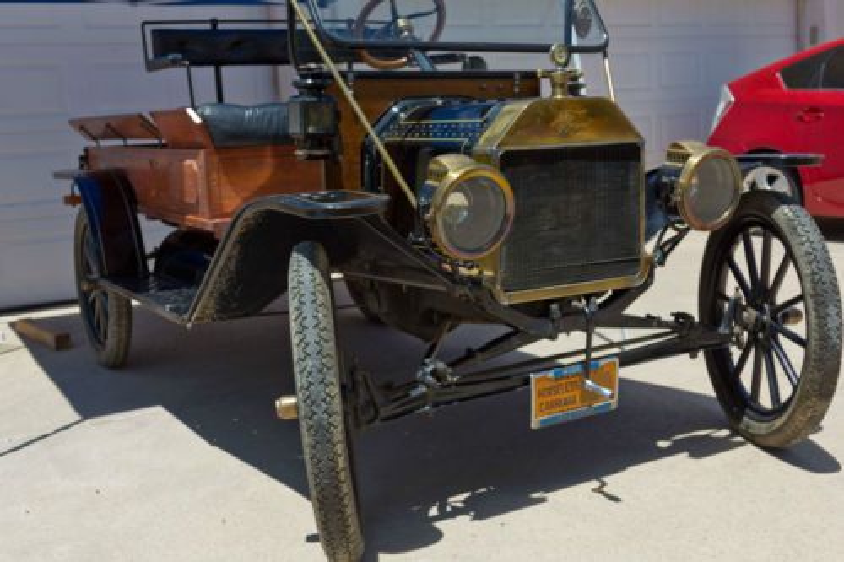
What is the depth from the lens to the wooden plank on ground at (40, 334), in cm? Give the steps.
Edge pixels: (9, 323), (71, 345)
True span parallel to the image plane: about 36.5 cm
Apparent span = sqrt((71 - 9)^2 + (345 - 323)^2) = 66 px
Focal length: about 970 px
Depth = focal length * true span / apparent span = 970 * 36.5 / 66 = 536.4 cm
